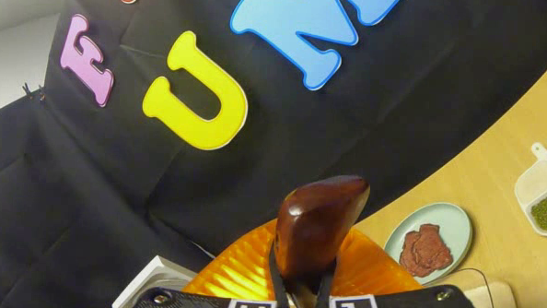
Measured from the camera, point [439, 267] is 444 millimeters away.
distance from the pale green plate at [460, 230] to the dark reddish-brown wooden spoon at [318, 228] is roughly 517 millimeters
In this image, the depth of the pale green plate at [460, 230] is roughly 464 millimeters.
